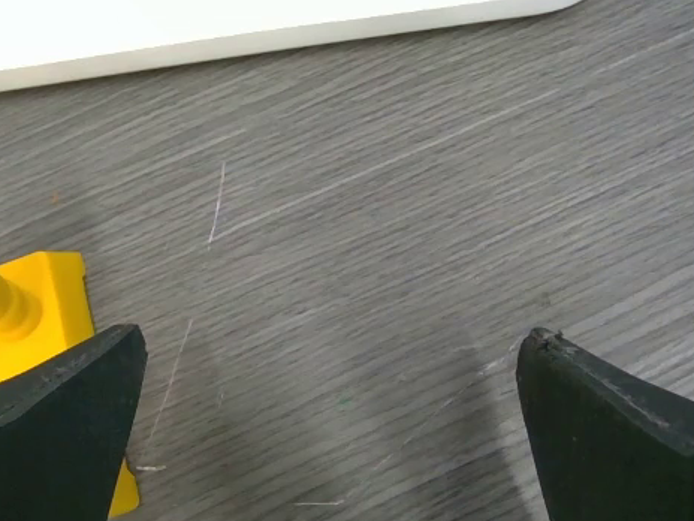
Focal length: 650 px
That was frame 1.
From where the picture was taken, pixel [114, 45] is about 217 mm away.
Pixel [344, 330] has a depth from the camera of 187 mm.
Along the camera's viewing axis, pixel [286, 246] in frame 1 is 198 mm out.
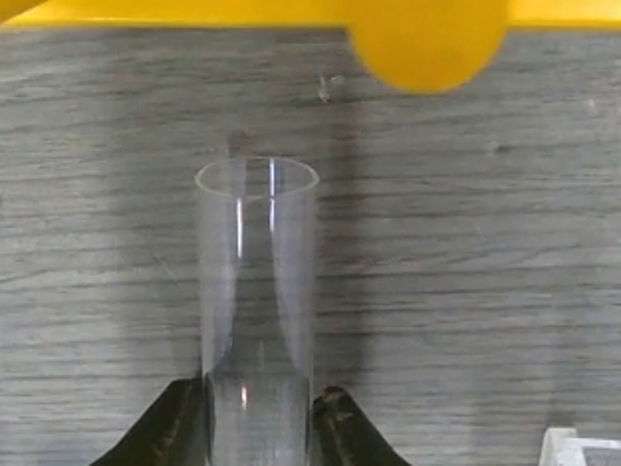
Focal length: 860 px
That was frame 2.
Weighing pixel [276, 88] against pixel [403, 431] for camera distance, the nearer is pixel [276, 88].
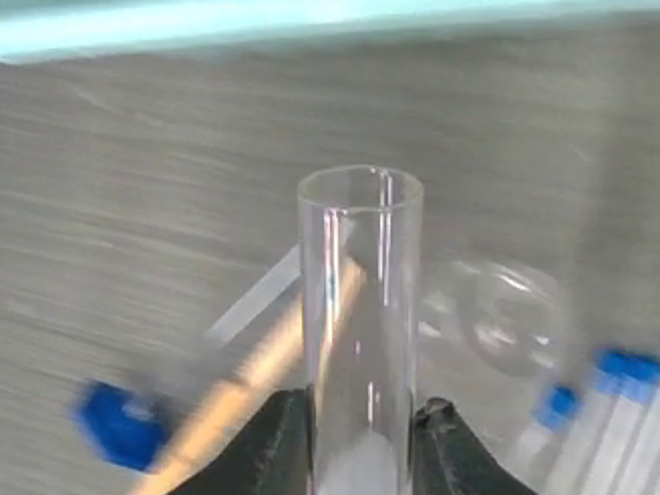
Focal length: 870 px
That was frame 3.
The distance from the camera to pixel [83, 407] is 432 mm.
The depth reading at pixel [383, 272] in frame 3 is 137 mm.
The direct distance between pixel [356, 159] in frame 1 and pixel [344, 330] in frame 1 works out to 57 mm.
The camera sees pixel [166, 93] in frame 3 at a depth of 463 mm.
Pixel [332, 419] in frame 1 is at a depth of 178 mm.
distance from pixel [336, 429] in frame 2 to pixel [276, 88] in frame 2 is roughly 51 mm
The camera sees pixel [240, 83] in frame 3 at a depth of 444 mm.
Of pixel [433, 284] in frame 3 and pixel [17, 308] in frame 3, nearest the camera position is pixel [433, 284] in frame 3.
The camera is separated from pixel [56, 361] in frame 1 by 118 mm.
